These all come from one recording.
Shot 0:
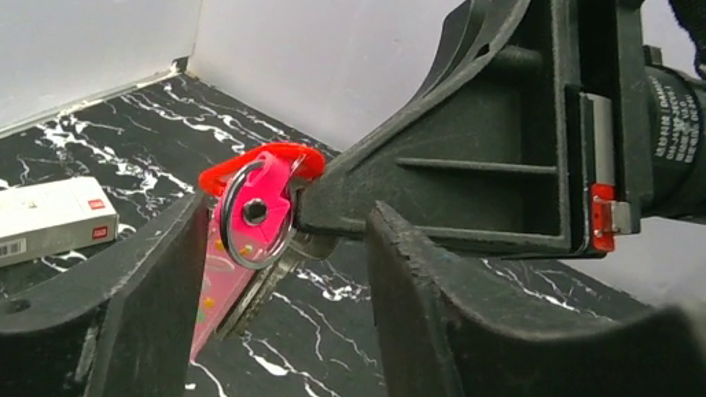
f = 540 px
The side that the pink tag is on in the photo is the left.
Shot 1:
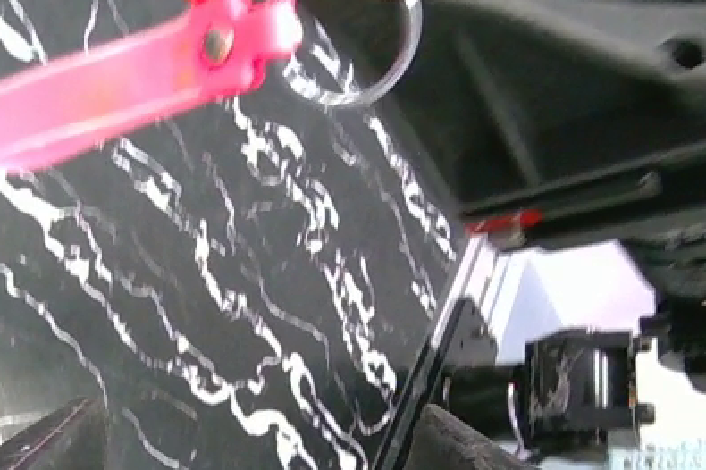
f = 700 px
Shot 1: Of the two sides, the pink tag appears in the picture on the left.
